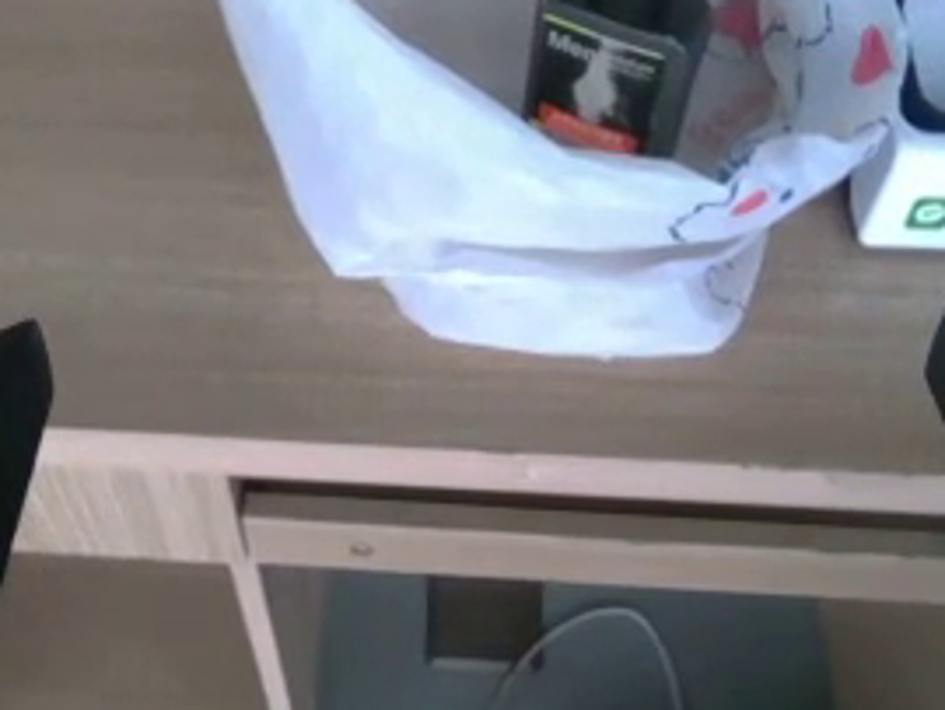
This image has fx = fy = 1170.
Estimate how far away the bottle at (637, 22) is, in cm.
43.2
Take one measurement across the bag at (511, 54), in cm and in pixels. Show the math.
Physical size ≈ 25.3 cm
Endpoints: (239, 54), (901, 54)
Size in the image = 901 − 239 = 662 px
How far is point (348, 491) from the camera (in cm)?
53.4
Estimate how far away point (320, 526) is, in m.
0.540
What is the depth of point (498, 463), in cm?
44.5
